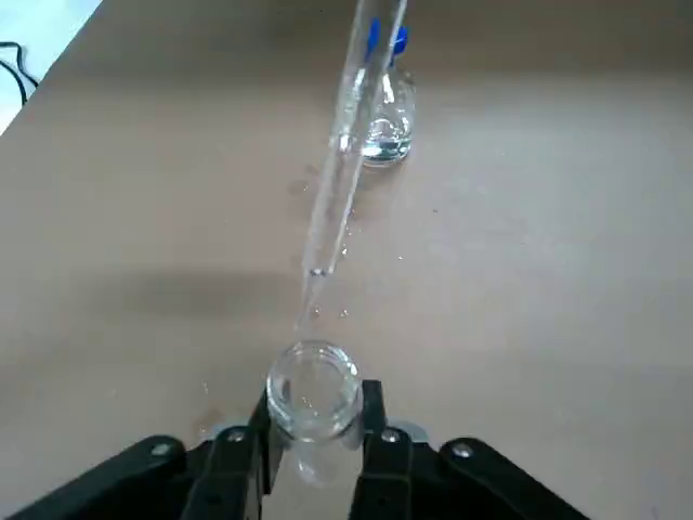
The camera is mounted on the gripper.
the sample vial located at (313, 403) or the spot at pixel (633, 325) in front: sample vial located at (313, 403)
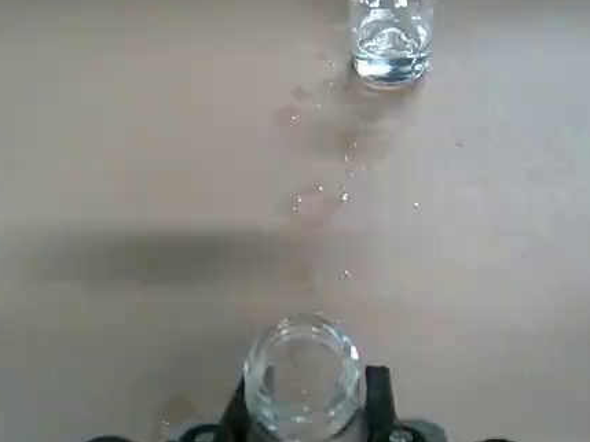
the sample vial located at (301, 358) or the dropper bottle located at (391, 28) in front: sample vial
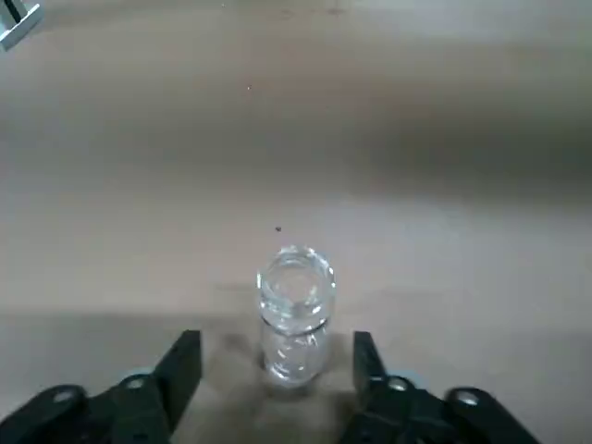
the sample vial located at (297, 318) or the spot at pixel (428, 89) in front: sample vial located at (297, 318)
